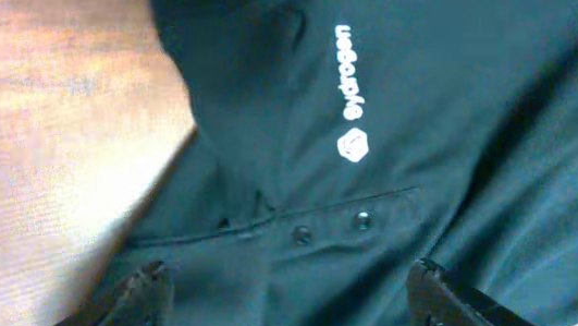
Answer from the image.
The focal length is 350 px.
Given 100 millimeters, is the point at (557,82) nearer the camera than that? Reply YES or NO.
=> NO.
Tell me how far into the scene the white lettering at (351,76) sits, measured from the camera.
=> 231 millimeters.
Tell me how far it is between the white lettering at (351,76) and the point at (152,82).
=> 124 millimeters.
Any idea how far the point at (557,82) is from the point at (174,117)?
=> 274 millimeters.
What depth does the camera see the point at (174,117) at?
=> 214 millimeters.
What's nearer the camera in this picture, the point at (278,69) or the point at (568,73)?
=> The point at (278,69).
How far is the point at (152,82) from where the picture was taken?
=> 207 millimeters.
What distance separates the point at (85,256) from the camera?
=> 212 millimeters.
